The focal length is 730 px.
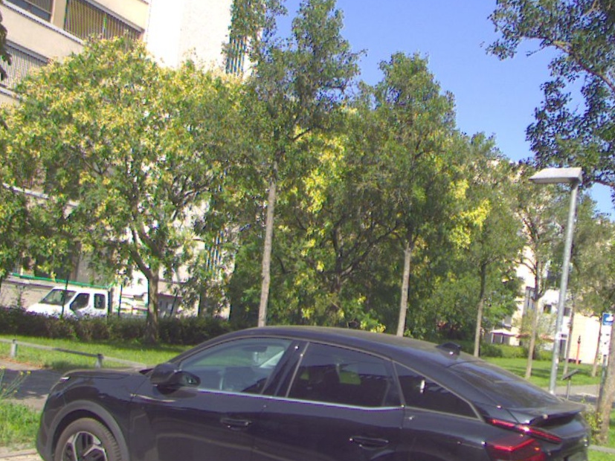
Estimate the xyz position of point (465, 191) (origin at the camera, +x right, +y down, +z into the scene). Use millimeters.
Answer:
(5152, -1167, 23982)

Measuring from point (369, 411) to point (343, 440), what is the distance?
0.78ft

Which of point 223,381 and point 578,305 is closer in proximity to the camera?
point 223,381

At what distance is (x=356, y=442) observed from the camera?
4197 mm

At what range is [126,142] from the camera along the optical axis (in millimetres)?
17351

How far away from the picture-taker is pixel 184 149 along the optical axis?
734 inches

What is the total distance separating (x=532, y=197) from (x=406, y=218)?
11.6 m

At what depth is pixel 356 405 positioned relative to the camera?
4.39m

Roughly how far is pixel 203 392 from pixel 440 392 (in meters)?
1.66

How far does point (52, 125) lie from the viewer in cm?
1787

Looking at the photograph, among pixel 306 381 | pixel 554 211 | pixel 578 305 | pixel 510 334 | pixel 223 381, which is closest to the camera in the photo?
pixel 306 381

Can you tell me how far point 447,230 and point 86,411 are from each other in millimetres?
18548

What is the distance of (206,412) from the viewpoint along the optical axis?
16.1 ft

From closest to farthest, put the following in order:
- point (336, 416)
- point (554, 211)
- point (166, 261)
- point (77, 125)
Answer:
1. point (336, 416)
2. point (77, 125)
3. point (166, 261)
4. point (554, 211)

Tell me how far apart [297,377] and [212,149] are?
36.0 feet

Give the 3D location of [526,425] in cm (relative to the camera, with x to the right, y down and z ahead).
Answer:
(121, 103, 390)

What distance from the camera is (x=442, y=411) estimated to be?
421cm

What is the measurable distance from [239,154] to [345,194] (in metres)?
5.16

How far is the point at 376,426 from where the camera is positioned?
422 cm

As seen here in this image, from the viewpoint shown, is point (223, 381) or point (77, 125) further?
point (77, 125)

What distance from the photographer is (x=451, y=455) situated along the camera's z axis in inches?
156

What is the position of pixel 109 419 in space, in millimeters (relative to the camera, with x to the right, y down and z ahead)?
(-1449, 1341, 5308)

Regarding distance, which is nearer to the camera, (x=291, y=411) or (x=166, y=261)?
(x=291, y=411)
